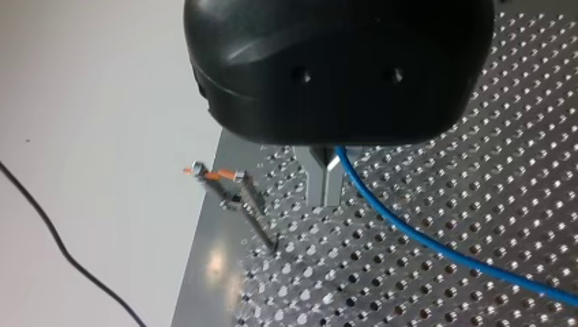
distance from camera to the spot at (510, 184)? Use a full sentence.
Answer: The spot at (510, 184) appears at a camera distance of 0.377 metres.
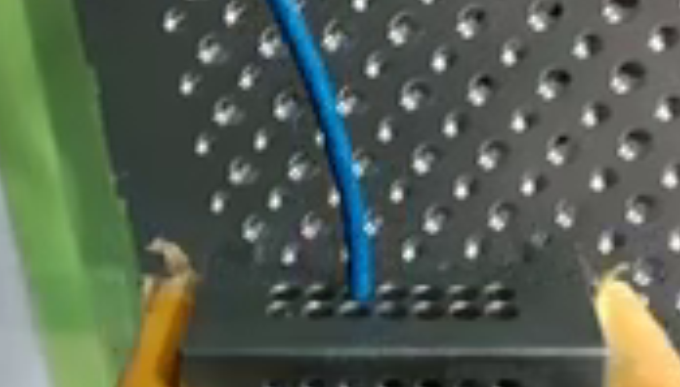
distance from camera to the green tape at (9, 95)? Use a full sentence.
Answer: The green tape at (9, 95) appears at a camera distance of 0.379 metres.
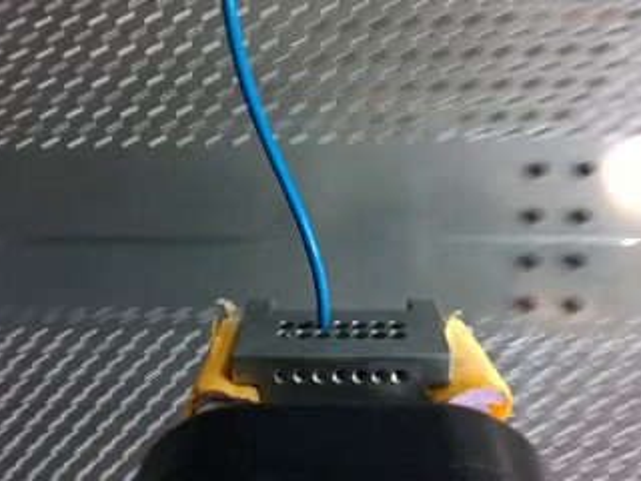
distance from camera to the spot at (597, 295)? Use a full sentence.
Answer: The spot at (597, 295) appears at a camera distance of 0.407 metres.
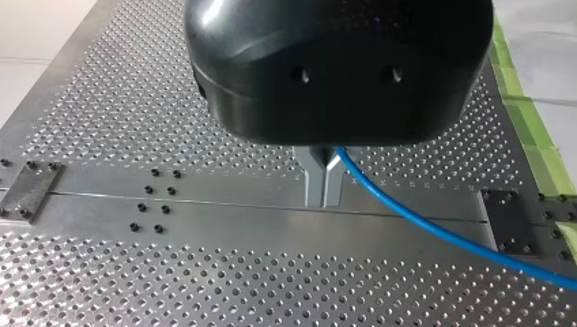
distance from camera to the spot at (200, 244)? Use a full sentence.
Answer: The spot at (200, 244) appears at a camera distance of 0.503 metres.
